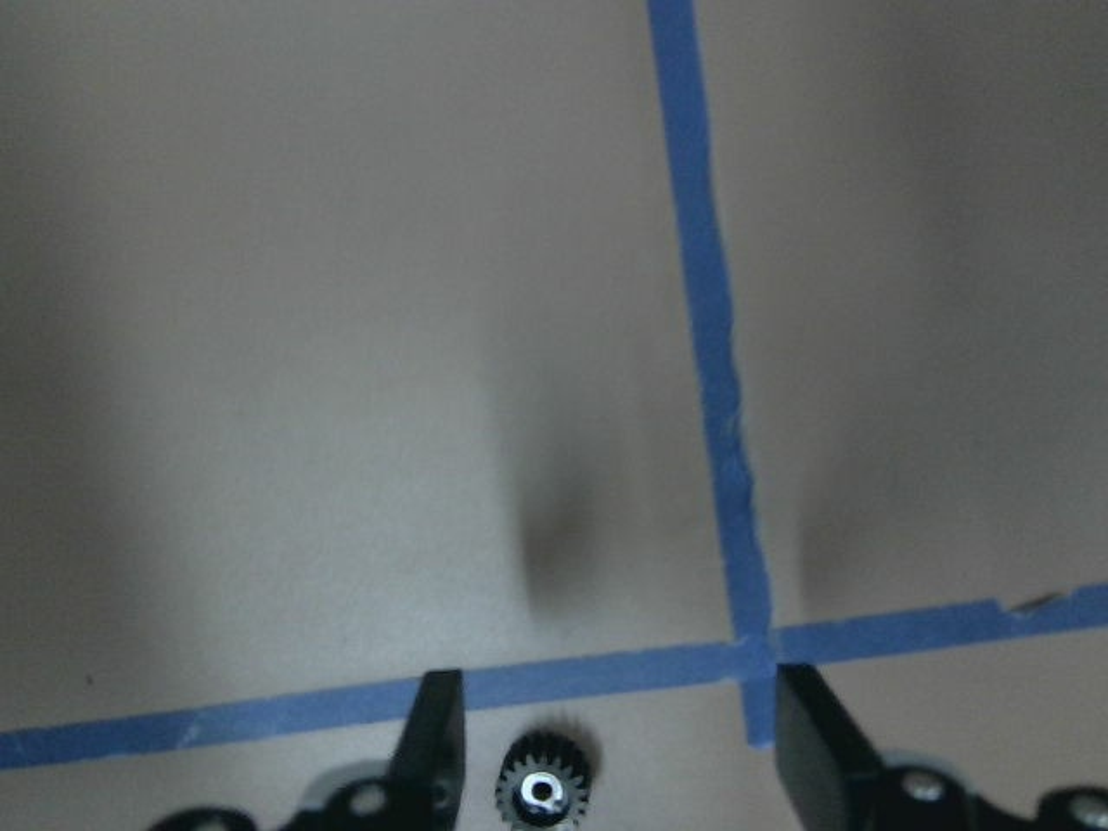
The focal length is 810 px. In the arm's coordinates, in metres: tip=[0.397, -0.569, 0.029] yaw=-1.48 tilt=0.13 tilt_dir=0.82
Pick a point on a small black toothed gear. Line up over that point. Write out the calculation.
Small black toothed gear: at (544, 783)
Where the gripper would land: (619, 654)
Error right in the picture ~ -0.019 m
Error up in the picture ~ -0.030 m
Picture right, in the arm's axes = (cos(yaw), sin(yaw)) = (cos(-1.48), sin(-1.48)) = (0.091, -0.996)
Picture up, in the arm's axes = (-sin(yaw), cos(yaw)) = (0.996, 0.091)
Move = error right * picture right + error up * picture up = -0.019 * (0.091, -0.996) + (-0.030) * (0.996, 0.091) = (-0.032, 0.016) m
Target = tip + move = (0.397, -0.569) + (-0.032, 0.016) = (0.365, -0.553) m
Distance to move = sqrt((-0.032)**2 + 0.016**2) = 0.036 m
Lined up already (within 0.02 m)? 0.036 >= 0.02, so no
